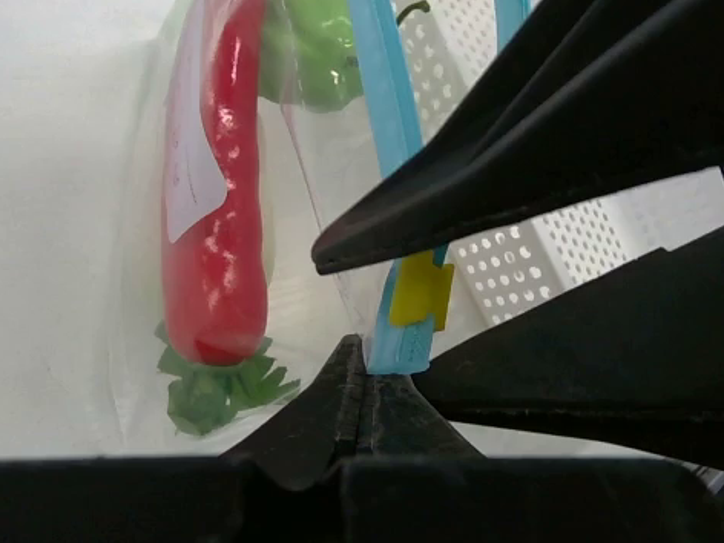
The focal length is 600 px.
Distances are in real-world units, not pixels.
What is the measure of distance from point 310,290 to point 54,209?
0.394ft

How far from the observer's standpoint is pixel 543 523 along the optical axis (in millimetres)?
31

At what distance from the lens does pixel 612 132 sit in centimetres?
7.4

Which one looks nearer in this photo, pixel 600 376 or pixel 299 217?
pixel 600 376

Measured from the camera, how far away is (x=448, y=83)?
30.4 centimetres

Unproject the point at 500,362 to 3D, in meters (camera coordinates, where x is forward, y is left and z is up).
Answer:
(0.112, -0.026, -0.017)

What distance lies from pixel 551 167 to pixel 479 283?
0.894 ft

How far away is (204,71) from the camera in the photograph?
0.193 metres

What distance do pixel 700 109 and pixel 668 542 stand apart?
0.052 meters

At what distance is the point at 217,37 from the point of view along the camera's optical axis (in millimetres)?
193

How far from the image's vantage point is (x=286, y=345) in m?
0.292

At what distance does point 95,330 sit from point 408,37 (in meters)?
0.211

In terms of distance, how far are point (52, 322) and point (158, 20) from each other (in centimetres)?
16.2

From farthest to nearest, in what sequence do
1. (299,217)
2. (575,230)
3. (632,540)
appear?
(575,230)
(299,217)
(632,540)

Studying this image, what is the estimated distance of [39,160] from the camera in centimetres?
25.8

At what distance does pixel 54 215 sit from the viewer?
0.834 ft

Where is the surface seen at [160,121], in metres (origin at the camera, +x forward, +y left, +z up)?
(0.292, 0.096, 0.071)

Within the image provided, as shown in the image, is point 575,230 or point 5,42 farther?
point 575,230

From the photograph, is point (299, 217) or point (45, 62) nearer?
point (45, 62)

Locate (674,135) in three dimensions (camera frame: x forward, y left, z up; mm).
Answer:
(68, -37, 16)

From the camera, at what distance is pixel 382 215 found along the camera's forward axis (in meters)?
0.105

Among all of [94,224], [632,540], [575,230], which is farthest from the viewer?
[575,230]

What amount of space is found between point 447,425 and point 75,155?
23.5 cm
